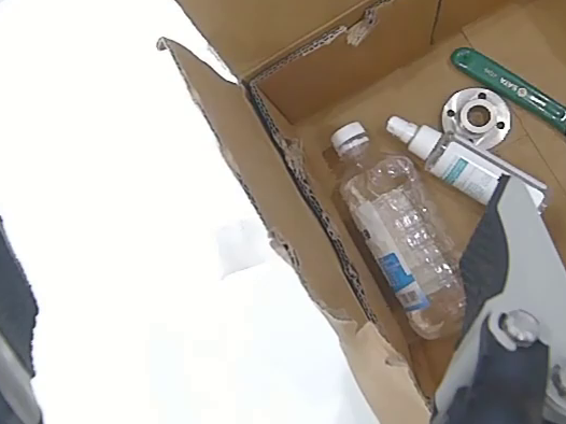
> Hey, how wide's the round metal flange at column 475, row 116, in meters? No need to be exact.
Roughly 0.06 m.
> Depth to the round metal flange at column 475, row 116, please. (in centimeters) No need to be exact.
The depth is 45 cm.
